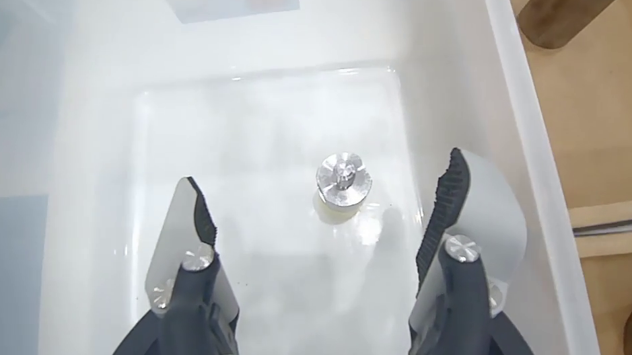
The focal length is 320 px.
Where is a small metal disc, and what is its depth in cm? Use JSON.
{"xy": [343, 180], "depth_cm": 13.6}
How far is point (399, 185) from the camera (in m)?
0.189
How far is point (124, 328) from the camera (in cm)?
17.2
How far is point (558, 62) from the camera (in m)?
0.205
